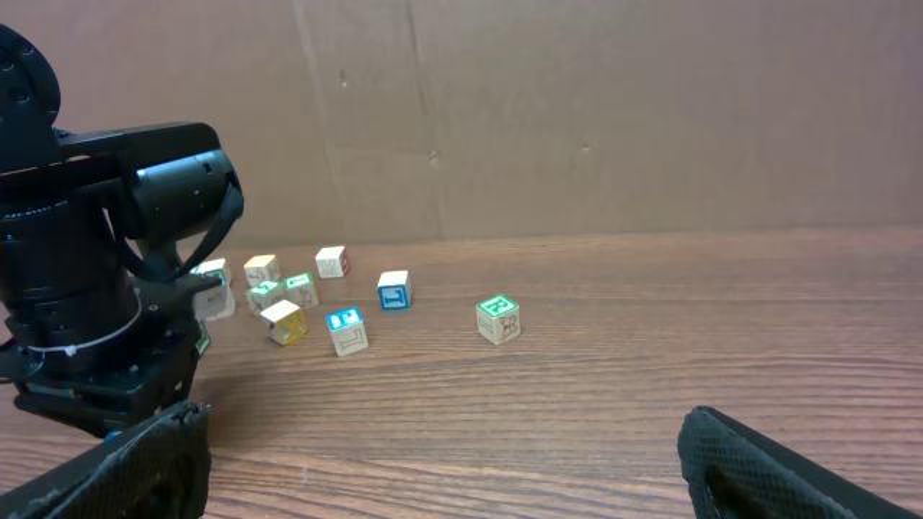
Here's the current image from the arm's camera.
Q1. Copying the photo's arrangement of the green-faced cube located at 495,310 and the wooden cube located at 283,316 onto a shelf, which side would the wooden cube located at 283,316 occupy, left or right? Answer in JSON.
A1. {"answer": "left"}

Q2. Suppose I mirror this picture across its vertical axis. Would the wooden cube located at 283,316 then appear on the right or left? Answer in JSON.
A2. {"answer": "right"}

